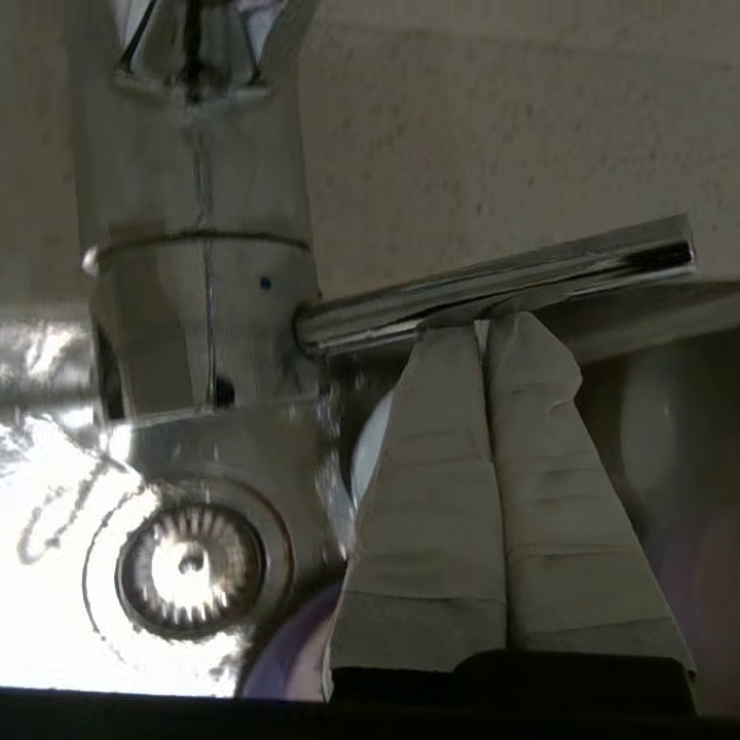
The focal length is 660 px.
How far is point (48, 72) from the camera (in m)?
0.182
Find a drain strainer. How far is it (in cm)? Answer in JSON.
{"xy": [191, 558], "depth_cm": 39.0}
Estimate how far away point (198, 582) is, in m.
0.391
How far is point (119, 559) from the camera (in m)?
0.377
